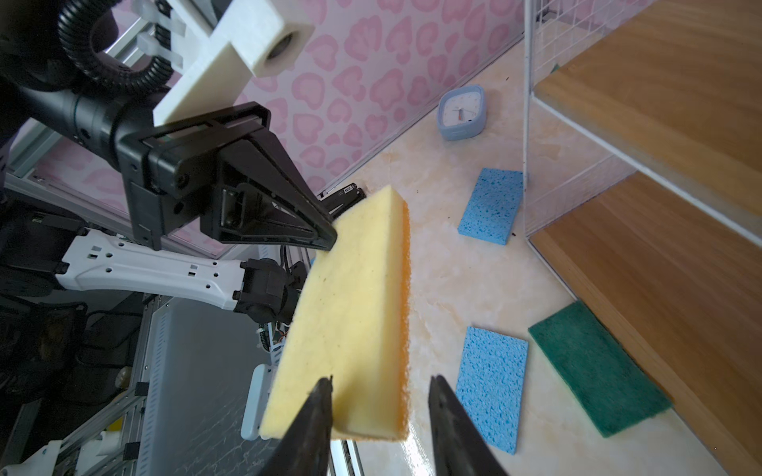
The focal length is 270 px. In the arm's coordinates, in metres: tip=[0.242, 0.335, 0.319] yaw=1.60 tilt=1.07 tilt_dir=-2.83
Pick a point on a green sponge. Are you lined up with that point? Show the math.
Green sponge: at (617, 394)
Spot straight below the gripper: (379, 391)
Offset right in the image ~ 0.129 m
Offset up in the image ~ 0.010 m
Image right, in the arm's axes = (cos(yaw), sin(yaw)) = (cos(1.60), sin(1.60)) = (-0.029, 1.000)
Image up, in the arm's axes = (-sin(yaw), cos(yaw)) = (-1.000, -0.029)
Move = offset right * image right + offset up * image up = 0.129 * (-0.029, 1.000) + 0.010 * (-1.000, -0.029) = (-0.014, 0.129) m
New position = tip + move = (0.242, 0.335) + (-0.014, 0.129) = (0.228, 0.464) m
Length of the move = sqrt((-0.014)**2 + 0.129**2) = 0.130 m
Lined up (within 0.02 m)? 0.130 >= 0.02, so no
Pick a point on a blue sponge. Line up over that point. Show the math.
Blue sponge: at (493, 362)
Spot straight below the gripper: (379, 391)
Offset right in the image ~ 0.014 m
Offset up in the image ~ 0.045 m
Image right, in the arm's axes = (cos(yaw), sin(yaw)) = (cos(1.60), sin(1.60)) = (-0.029, 1.000)
Image up, in the arm's axes = (-sin(yaw), cos(yaw)) = (-1.000, -0.029)
Move = offset right * image right + offset up * image up = 0.014 * (-0.029, 1.000) + 0.045 * (-1.000, -0.029) = (-0.045, 0.013) m
New position = tip + move = (0.242, 0.335) + (-0.045, 0.013) = (0.197, 0.348) m
Length of the move = sqrt((-0.045)**2 + 0.013**2) = 0.047 m
Lined up already (within 0.02 m)? 0.047 >= 0.02, so no
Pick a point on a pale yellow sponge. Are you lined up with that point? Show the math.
Pale yellow sponge: at (347, 333)
Spot straight below the gripper: (379, 391)
Offset right in the image ~ -0.017 m
Offset up in the image ~ 0.021 m
Image right, in the arm's axes = (cos(yaw), sin(yaw)) = (cos(1.60), sin(1.60)) = (-0.029, 1.000)
Image up, in the arm's axes = (-sin(yaw), cos(yaw)) = (-1.000, -0.029)
Move = offset right * image right + offset up * image up = -0.017 * (-0.029, 1.000) + 0.021 * (-1.000, -0.029) = (-0.021, -0.018) m
New position = tip + move = (0.242, 0.335) + (-0.021, -0.018) = (0.221, 0.317) m
Length of the move = sqrt((-0.021)**2 + (-0.018)**2) = 0.028 m
Lined up (within 0.02 m)? 0.028 >= 0.02, so no
